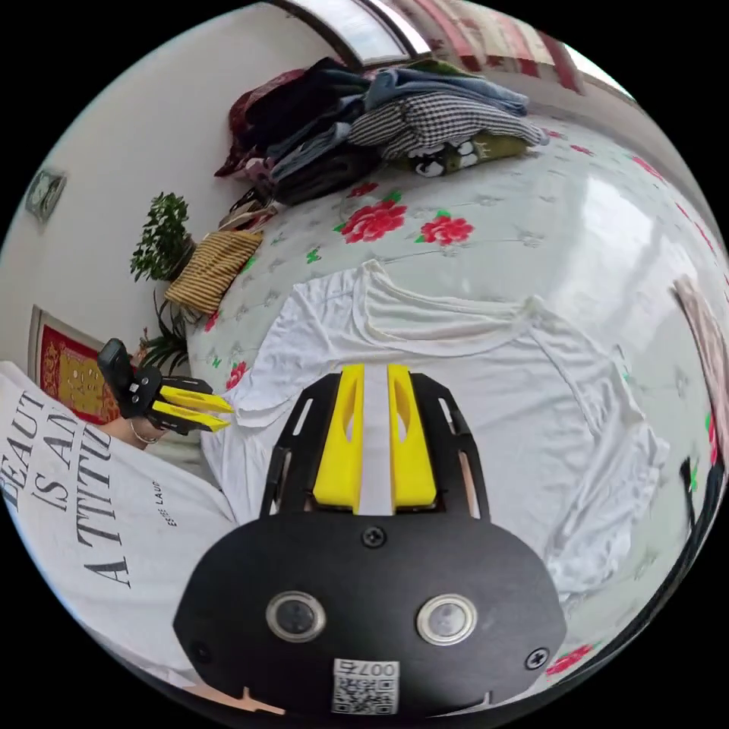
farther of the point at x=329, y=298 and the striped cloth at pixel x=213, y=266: the striped cloth at pixel x=213, y=266
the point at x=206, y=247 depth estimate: 0.522 m
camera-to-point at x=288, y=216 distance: 0.545 m
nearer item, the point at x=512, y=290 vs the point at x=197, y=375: the point at x=512, y=290
